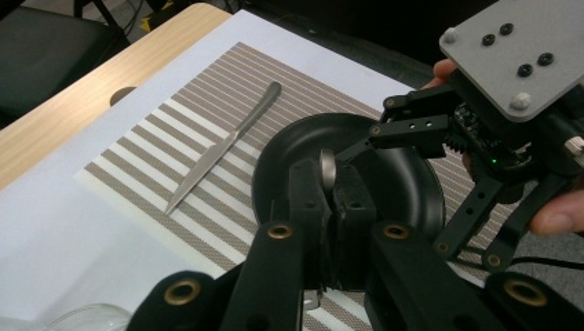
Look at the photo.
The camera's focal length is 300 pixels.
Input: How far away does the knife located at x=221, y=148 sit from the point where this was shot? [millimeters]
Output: 366 mm or so.
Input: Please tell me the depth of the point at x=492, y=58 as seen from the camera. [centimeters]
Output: 13.6 cm, roughly.
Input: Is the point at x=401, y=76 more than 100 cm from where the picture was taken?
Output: Yes.
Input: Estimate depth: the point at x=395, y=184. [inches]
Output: Its depth is about 13.9 in.
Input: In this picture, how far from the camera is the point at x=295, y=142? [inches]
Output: The depth is 14.3 in.
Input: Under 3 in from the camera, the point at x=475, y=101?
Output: No.
